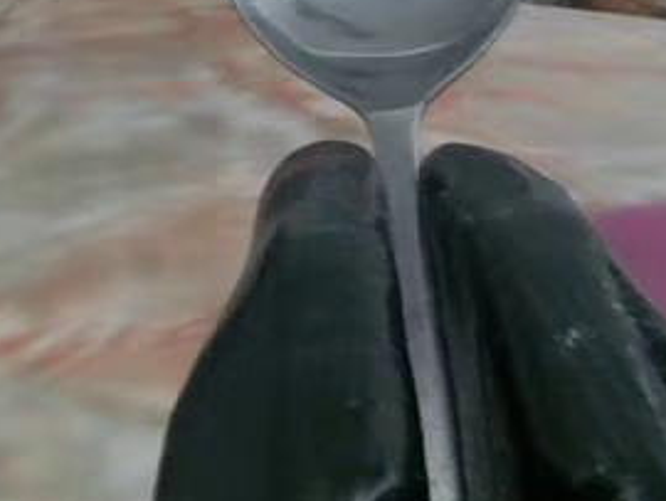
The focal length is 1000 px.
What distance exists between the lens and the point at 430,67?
121mm

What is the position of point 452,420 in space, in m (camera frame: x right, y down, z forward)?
(0.009, 0.012, 0.075)

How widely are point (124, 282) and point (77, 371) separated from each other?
0.059 metres

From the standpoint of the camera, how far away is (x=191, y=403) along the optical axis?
68mm

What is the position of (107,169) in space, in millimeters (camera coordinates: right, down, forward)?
(-110, -40, 481)

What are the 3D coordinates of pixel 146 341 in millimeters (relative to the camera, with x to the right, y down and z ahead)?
(-64, 31, 348)

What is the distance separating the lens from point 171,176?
47.4 centimetres

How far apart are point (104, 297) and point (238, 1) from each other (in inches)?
10.41

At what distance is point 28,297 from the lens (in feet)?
1.219

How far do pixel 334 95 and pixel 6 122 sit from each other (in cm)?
44.9

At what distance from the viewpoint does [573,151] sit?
1.716 ft

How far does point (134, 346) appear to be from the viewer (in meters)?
0.346

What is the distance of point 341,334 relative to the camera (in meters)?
0.066

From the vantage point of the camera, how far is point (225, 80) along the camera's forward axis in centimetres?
61.6

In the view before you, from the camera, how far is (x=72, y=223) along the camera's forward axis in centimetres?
42.6

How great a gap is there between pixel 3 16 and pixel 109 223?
437 millimetres
